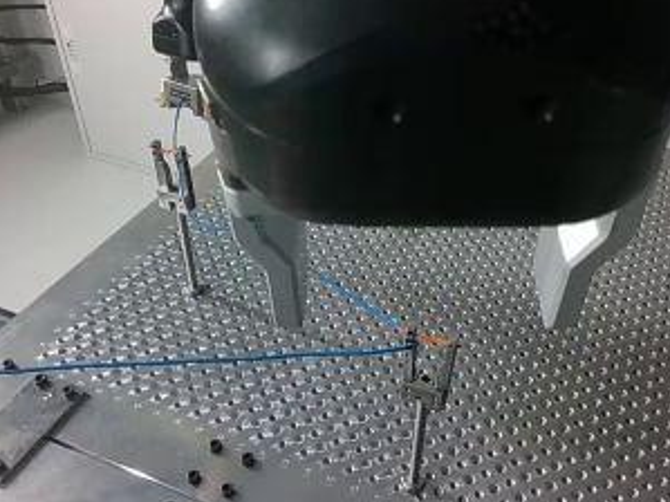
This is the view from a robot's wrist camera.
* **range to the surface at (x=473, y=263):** 73.9 cm
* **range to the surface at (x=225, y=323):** 66.8 cm
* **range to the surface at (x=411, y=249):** 75.8 cm
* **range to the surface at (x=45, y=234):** 192.9 cm
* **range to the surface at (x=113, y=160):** 217.1 cm
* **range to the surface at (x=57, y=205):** 203.0 cm
